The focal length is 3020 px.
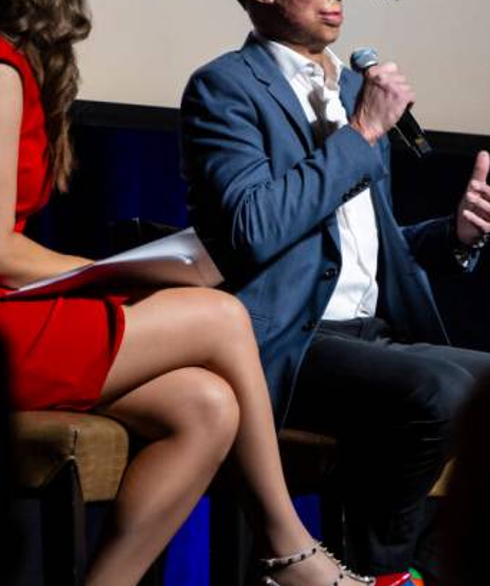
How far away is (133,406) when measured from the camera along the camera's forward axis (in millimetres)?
3952

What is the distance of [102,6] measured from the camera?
19.6ft

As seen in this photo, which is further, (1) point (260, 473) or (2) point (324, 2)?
(2) point (324, 2)

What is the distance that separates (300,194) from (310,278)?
210 mm

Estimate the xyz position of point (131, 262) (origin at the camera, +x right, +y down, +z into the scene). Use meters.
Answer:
(-0.15, -0.04, 3.89)

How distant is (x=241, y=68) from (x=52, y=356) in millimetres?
1236

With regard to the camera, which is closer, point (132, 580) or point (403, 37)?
point (132, 580)

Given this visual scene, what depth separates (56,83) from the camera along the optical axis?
4.25 meters

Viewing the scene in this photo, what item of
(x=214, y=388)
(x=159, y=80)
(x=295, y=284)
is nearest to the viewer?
(x=214, y=388)

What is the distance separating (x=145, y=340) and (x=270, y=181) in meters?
0.80

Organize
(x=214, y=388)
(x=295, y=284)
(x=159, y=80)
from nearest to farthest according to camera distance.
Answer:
(x=214, y=388)
(x=295, y=284)
(x=159, y=80)

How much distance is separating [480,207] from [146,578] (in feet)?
3.12

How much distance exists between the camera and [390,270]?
16.8 ft

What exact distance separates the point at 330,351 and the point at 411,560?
0.52m

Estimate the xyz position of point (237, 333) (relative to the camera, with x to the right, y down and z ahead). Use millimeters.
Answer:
(-10, 53, 4008)

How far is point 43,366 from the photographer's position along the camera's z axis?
12.6 ft

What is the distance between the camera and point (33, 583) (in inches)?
232

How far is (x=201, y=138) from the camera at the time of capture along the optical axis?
15.8 ft

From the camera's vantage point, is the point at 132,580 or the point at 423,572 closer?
the point at 132,580

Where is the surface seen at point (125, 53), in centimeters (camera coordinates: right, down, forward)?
(-24, -48, 604)

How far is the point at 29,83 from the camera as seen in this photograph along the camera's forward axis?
411 cm

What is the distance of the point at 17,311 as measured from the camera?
3863 millimetres

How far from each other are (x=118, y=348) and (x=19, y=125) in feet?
1.19
